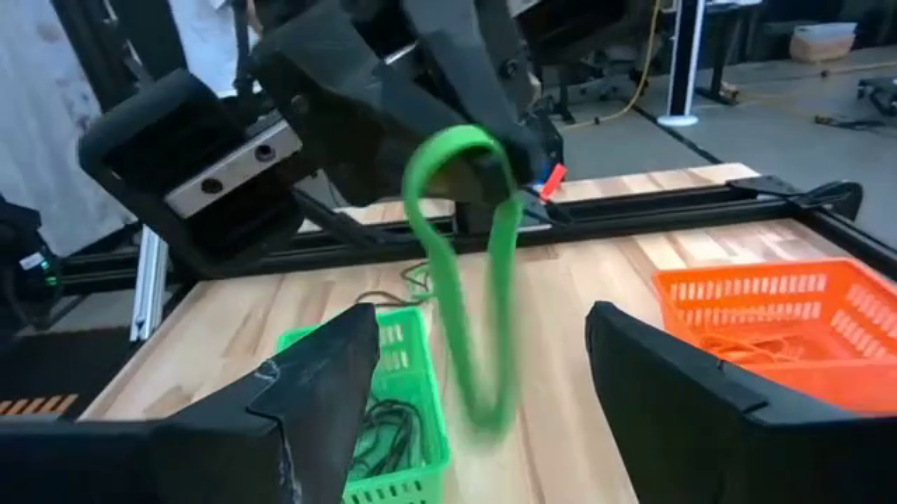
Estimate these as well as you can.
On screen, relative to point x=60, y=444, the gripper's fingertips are higher.
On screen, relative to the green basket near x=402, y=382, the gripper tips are higher.
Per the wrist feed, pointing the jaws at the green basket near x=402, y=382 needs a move down.
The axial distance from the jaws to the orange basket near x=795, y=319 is 230 mm.
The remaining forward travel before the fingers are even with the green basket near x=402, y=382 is 213 mm.
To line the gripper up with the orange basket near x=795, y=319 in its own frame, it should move 273 mm right and 129 mm down.
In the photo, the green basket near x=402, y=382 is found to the left of the gripper.
